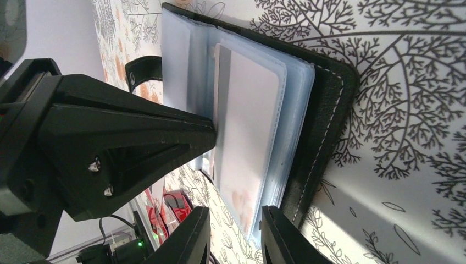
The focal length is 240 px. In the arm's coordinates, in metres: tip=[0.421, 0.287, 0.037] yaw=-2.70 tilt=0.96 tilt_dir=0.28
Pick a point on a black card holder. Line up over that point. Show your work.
Black card holder: pixel (335, 86)
Going straight down, the gripper lands at: (269, 204)
Error right in the picture ≈ 0.023 m
Error up in the picture ≈ 0.052 m
Picture right, in the arm's axes = (cos(yaw), sin(yaw)) = (cos(-2.70), sin(-2.70)) = (-0.904, -0.427)
Picture up, in the arm's axes = (-sin(yaw), cos(yaw)) = (0.427, -0.904)
Move = error right × picture right + error up × picture up = 0.023 × (-0.904, -0.427) + 0.052 × (0.427, -0.904) = (0.001, -0.057) m
New position = tip + move = (0.421, 0.287) + (0.001, -0.057) = (0.422, 0.230) m
Distance to move = √(0.001² + (-0.057)²) = 0.057 m
Lined up before the move (within 0.02 m)? 0.057 ≥ 0.02, so no
